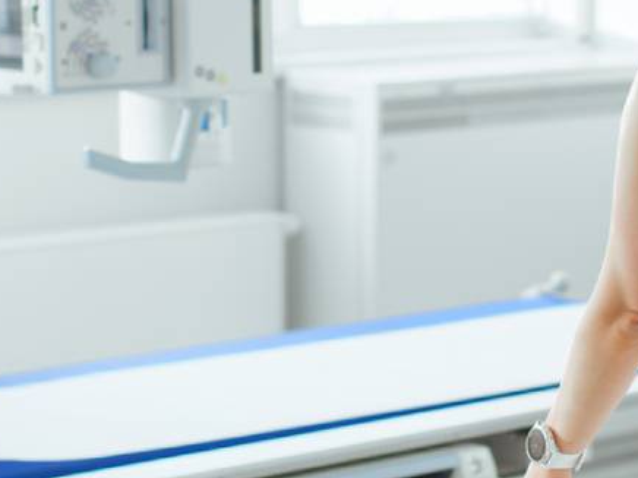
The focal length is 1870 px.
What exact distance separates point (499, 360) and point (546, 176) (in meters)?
1.55

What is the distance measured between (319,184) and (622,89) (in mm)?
883

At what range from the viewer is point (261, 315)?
449 centimetres

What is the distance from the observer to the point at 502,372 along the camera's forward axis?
10.4 ft

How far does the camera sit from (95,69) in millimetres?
2563

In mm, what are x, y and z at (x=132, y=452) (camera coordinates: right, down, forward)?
(-261, 300, 2693)

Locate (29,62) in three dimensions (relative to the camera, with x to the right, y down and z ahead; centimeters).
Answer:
(-39, -24, 258)

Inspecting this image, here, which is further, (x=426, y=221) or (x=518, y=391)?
(x=426, y=221)

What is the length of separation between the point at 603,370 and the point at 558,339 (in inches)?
62.7

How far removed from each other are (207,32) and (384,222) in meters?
1.89

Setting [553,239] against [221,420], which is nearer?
[221,420]

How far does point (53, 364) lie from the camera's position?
4.22 m

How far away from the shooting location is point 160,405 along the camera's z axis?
2.98 meters

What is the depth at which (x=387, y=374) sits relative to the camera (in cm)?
317

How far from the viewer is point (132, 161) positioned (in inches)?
107

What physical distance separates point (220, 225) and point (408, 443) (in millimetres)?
1644

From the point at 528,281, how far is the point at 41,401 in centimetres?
199

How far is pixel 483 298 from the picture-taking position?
185 inches

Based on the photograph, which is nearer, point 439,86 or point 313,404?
point 313,404

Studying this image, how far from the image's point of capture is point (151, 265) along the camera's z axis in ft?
14.2

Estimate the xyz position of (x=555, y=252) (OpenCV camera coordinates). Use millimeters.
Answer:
(608, 35, 4812)
